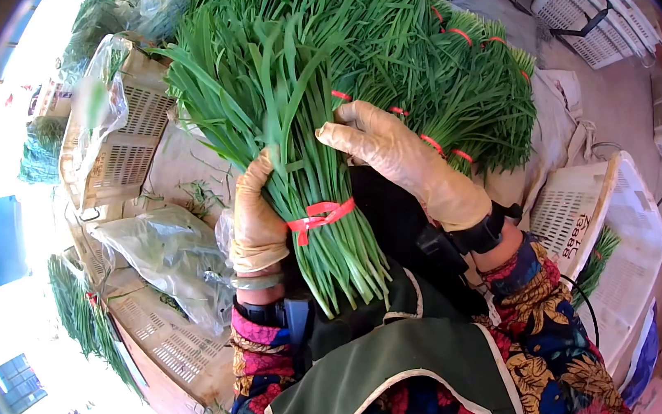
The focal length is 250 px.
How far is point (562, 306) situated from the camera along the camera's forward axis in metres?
0.170

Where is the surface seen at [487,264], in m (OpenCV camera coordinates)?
(0.172, 0.060, 0.234)

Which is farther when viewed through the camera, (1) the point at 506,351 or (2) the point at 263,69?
(2) the point at 263,69

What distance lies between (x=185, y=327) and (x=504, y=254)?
995 mm

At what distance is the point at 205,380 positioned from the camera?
61.7 cm

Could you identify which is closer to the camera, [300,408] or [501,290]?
[300,408]

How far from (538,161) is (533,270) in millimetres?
624

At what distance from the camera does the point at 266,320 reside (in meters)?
0.270

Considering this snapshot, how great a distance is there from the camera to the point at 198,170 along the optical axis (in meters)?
0.888

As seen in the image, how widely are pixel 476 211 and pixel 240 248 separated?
24.2cm

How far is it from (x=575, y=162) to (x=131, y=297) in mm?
1779

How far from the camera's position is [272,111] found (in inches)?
9.10

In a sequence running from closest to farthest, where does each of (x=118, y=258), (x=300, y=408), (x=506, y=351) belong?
(x=506, y=351)
(x=300, y=408)
(x=118, y=258)

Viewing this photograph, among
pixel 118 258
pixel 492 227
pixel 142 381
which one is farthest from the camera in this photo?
pixel 118 258

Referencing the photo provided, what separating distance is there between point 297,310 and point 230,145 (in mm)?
198

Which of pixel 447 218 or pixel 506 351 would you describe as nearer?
pixel 506 351

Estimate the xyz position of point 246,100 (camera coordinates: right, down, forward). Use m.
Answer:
(-0.086, -0.109, 0.231)

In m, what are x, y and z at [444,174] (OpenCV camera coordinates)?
(0.101, -0.031, 0.210)

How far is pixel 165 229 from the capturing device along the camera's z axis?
0.757m

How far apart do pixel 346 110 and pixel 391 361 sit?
0.807 feet

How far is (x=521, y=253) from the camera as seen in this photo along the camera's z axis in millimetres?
208

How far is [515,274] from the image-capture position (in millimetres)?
208

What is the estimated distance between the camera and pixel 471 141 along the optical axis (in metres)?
0.601
